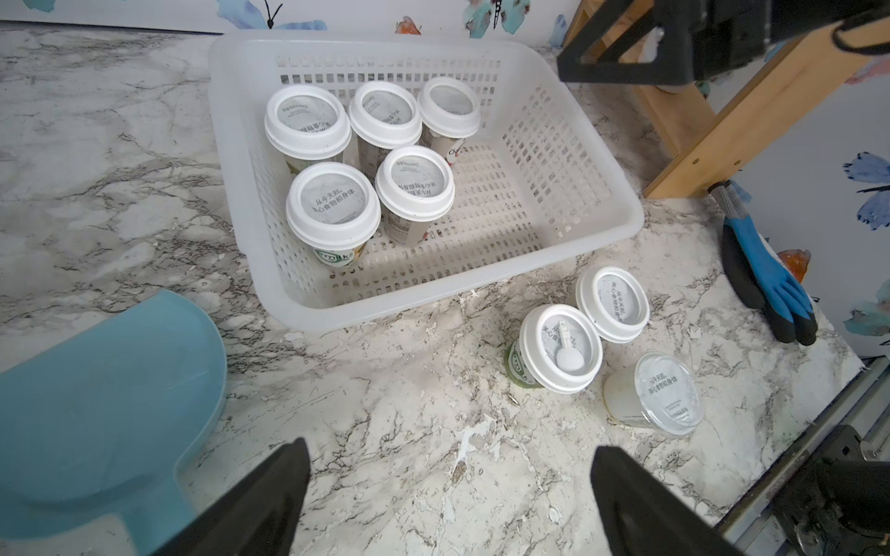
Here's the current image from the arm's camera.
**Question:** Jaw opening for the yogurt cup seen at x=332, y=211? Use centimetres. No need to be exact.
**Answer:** 7 cm.

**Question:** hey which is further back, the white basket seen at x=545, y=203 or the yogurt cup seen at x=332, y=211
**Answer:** The white basket.

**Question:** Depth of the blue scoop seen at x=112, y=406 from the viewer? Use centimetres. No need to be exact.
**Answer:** 22 cm.

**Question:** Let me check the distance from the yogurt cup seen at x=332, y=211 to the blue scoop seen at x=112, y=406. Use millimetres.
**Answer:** 201 mm.

